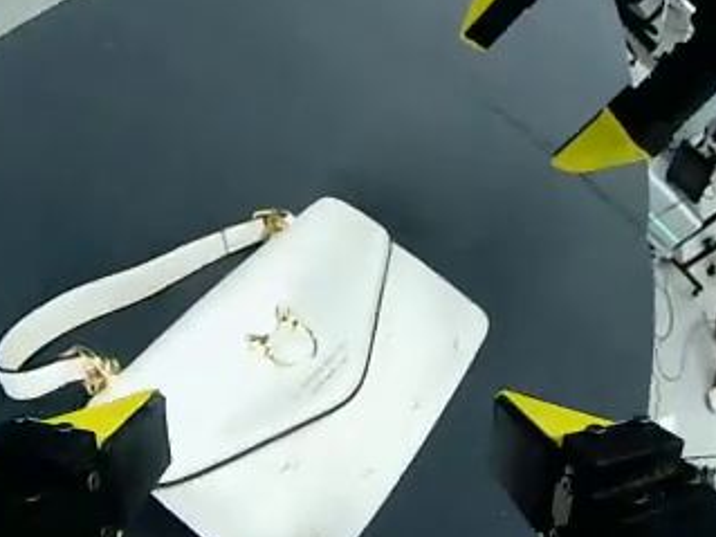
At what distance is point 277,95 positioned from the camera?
0.392 m

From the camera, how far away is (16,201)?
0.837 ft

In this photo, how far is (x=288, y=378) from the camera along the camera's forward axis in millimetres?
226

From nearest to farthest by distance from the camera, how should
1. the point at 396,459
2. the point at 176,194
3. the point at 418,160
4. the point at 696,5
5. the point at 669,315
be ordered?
the point at 696,5
the point at 396,459
the point at 176,194
the point at 418,160
the point at 669,315

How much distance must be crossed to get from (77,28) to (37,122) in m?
0.126

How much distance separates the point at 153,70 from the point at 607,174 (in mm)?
548

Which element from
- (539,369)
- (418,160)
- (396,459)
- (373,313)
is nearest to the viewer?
(396,459)

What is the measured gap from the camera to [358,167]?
0.386 metres

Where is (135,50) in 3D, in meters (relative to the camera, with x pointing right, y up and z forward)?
(-0.195, 0.191, 0.355)

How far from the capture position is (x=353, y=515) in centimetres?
20.5

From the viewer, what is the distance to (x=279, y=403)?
21.8cm

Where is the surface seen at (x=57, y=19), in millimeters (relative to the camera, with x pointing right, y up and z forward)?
(-283, 233, 337)

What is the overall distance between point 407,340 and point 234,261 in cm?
12.3

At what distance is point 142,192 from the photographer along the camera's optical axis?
0.299 metres

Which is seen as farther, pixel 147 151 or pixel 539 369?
pixel 539 369

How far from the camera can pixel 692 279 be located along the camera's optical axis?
6.251 ft

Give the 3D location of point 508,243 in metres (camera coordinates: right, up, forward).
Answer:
(0.136, 0.021, 0.415)

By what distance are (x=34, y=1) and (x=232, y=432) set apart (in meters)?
1.925

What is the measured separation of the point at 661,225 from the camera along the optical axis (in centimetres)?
175.3

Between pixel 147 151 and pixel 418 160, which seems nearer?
pixel 147 151

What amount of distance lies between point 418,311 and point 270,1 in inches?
15.53

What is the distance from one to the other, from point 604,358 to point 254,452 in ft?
1.115

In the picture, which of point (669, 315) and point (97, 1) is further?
point (669, 315)
